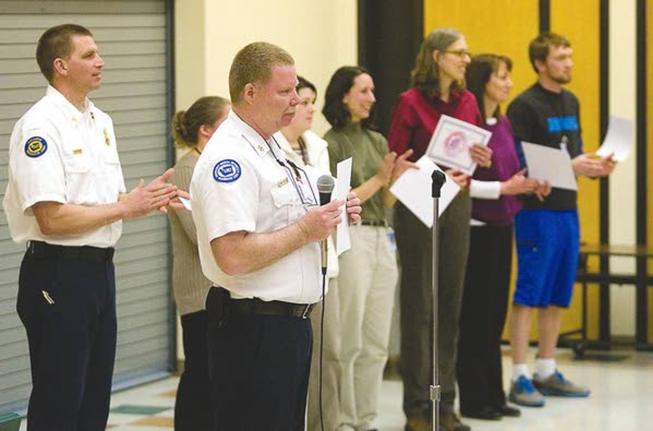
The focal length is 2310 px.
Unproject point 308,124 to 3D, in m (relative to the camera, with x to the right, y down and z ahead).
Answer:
(-0.07, -0.38, 9.64)

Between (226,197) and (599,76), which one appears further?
(599,76)

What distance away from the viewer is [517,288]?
12.3 metres

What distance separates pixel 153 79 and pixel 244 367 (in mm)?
6830

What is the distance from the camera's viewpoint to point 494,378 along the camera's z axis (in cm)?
1158

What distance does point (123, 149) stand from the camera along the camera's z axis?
12514 millimetres

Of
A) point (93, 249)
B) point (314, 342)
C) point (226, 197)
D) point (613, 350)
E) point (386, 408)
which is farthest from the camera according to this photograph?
point (613, 350)

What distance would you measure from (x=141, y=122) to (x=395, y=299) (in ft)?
5.79

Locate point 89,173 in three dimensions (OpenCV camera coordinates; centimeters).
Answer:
(-79, -14, 767)

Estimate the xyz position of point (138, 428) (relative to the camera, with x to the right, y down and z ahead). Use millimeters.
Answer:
(-900, 1019, 11075)

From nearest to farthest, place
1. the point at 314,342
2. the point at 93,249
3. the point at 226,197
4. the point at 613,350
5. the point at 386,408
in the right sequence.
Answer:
the point at 226,197 < the point at 93,249 < the point at 314,342 < the point at 386,408 < the point at 613,350

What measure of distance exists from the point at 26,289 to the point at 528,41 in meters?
8.20

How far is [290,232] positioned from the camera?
6.12 m

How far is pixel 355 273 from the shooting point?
32.9ft

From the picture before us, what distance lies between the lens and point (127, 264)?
498 inches

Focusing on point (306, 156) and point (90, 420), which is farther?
point (306, 156)

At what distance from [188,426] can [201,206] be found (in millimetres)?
2811

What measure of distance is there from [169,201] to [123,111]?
5.03 m

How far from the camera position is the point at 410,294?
10748 mm

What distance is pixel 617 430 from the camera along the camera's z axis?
437 inches

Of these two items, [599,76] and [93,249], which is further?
[599,76]

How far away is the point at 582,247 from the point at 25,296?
774 cm

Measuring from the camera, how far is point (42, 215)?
7.45 metres
